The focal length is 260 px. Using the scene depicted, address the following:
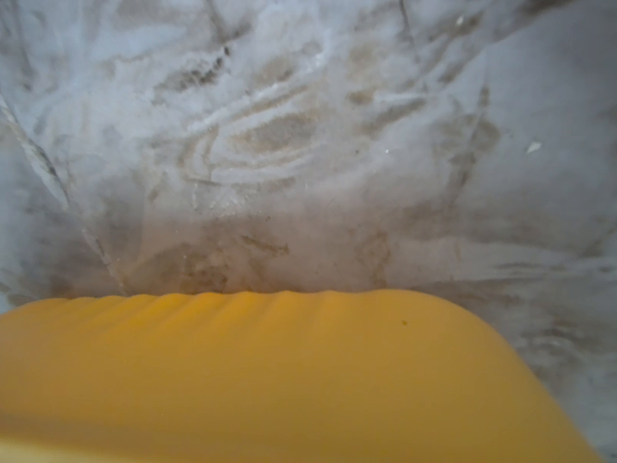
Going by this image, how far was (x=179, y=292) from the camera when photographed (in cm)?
11.4

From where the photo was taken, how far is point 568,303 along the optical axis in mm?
75

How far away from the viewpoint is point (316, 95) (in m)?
0.078

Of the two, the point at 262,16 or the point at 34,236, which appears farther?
the point at 34,236

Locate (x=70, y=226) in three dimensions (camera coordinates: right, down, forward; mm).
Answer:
(-104, -2, 119)

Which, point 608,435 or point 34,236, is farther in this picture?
point 34,236

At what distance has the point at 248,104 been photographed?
8.4cm

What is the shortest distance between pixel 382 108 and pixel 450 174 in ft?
0.087

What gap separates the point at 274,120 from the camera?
8.3 cm

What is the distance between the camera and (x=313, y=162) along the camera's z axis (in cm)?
8.3

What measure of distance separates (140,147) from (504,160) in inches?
4.73

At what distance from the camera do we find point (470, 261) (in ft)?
0.260

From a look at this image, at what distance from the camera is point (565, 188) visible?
0.067 meters

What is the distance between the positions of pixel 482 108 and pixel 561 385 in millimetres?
89

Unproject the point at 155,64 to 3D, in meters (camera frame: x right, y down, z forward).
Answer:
(-0.050, -0.051, 0.088)

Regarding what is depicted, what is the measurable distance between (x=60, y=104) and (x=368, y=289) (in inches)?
5.17

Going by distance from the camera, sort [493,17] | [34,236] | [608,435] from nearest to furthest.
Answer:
[493,17]
[608,435]
[34,236]
